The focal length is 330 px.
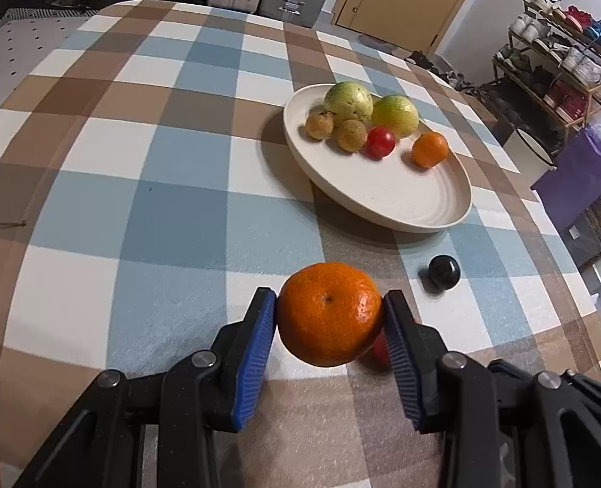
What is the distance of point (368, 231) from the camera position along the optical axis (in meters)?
0.288

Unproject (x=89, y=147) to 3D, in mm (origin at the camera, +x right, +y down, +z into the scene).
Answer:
(-189, -79, 236)

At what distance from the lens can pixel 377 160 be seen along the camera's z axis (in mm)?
351

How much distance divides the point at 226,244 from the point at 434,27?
327.1 centimetres

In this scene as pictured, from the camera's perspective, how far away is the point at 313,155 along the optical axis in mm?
319

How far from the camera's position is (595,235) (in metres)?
1.214

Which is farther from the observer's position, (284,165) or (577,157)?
(577,157)

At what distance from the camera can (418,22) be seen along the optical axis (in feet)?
7.820

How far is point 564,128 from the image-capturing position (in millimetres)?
1262

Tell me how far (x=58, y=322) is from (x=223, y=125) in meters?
0.238

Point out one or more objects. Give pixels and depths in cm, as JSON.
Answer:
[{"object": "checked tablecloth", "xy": [136, 209], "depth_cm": 22.2}, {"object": "cream plate", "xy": [407, 203], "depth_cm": 32.3}, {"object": "dark plum", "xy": [444, 271], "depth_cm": 25.8}, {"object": "orange", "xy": [329, 313], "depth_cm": 11.9}]

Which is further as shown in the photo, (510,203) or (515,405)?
(510,203)

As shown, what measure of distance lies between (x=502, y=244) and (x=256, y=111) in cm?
33.7

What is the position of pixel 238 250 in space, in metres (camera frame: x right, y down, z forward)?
(-0.045, 0.005, 0.234)

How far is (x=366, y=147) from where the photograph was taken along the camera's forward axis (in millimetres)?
353

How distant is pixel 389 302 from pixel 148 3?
2.211ft

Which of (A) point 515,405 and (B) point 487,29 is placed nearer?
(A) point 515,405

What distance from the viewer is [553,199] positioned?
131.5 cm
